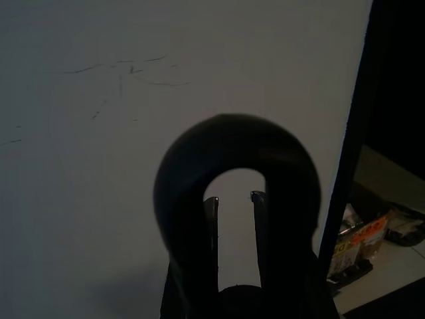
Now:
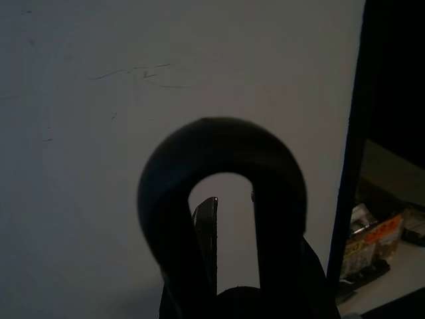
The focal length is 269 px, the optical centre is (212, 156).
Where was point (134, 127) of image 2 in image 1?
[124, 123]
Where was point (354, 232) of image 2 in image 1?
[340, 232]
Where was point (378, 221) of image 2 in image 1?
[363, 222]
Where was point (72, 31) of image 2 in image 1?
[58, 14]
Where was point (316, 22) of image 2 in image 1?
[321, 20]
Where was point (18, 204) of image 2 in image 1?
out of view
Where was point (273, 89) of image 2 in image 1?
[273, 88]
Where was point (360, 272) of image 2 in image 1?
[344, 272]
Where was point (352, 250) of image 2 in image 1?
[338, 250]
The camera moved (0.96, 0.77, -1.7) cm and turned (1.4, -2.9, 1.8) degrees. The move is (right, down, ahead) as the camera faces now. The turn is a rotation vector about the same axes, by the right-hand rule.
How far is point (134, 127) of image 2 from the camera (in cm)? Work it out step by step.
Match in image 1: (124, 123)
Lens distortion: small
With the camera's turn undone = (124, 123) rotated by (-1.4, 2.9, -1.8) degrees = (138, 133)
Parallax in y = 133 - 127 = 6 px, too small to triangulate
Estimated depth ≈ 29.3 cm
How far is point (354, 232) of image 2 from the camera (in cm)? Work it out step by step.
Match in image 1: (340, 232)
Lens distortion: small
With the camera's turn undone = (340, 232) rotated by (-1.4, 2.9, -1.8) degrees = (361, 237)
Parallax in x = 361 - 354 = 7 px, too small to triangulate
Estimated depth ≈ 69.9 cm
